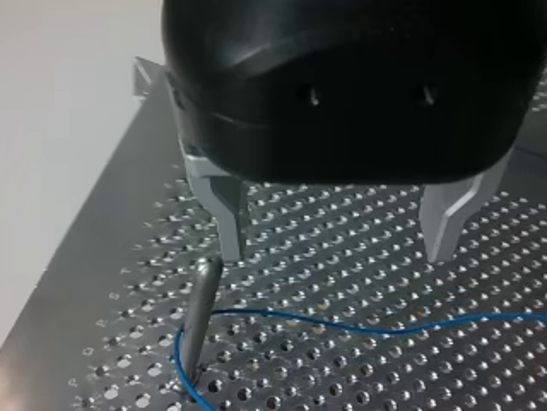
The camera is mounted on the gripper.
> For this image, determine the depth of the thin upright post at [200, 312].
Roughly 23.8 centimeters from the viewpoint.
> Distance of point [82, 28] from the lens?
It's 51.4 centimeters away.
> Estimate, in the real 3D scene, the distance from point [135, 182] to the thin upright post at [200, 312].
About 19.9 centimeters apart.
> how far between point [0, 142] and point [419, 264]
Straight line: 34.7 centimeters.
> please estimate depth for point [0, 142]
42.0 centimeters or so.
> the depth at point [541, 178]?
I'd say 51.3 centimeters.
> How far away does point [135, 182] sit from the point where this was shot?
Approximately 41.1 centimeters.
